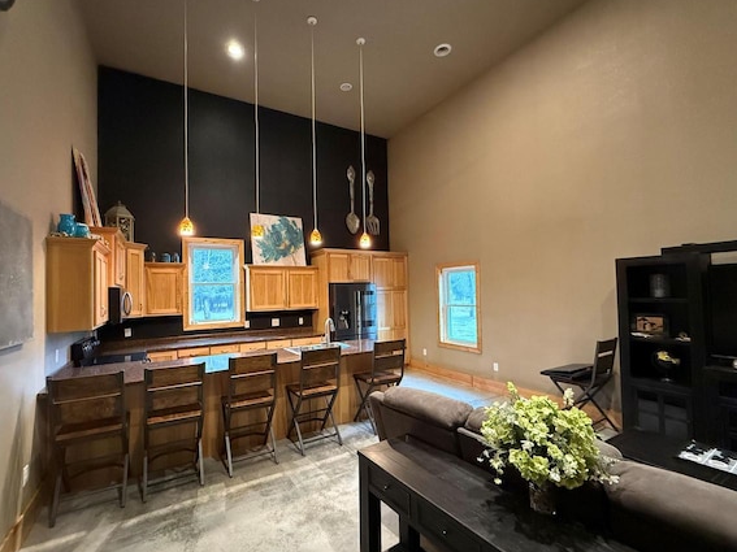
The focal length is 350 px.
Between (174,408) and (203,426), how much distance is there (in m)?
0.34

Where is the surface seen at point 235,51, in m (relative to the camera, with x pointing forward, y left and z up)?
(4.93, 1.88, 3.15)

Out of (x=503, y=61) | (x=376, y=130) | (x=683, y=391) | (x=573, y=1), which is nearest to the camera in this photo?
(x=683, y=391)

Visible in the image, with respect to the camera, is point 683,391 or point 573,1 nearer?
point 683,391

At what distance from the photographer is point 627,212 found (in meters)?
4.14

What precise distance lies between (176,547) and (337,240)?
215 inches

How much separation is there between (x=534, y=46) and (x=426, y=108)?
2.05 m

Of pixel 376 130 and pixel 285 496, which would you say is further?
pixel 376 130

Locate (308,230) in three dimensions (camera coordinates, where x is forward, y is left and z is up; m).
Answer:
(6.69, 1.16, 0.86)

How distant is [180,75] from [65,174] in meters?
2.90

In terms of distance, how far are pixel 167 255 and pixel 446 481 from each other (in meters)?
5.19

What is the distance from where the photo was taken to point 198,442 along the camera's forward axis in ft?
9.52

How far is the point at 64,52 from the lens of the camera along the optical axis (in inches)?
133

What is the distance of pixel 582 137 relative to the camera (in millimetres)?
4535

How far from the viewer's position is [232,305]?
5840mm

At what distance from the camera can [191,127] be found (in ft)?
18.7

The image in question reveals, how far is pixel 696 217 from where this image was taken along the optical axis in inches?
143

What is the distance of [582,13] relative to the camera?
14.9 ft

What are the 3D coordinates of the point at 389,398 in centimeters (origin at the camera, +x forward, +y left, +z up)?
(220, -12, -77)

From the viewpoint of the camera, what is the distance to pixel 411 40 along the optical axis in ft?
16.2

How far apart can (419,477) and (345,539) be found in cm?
110

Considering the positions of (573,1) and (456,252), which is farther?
(456,252)

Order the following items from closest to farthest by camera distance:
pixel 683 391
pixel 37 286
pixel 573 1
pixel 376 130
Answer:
pixel 37 286 < pixel 683 391 < pixel 573 1 < pixel 376 130
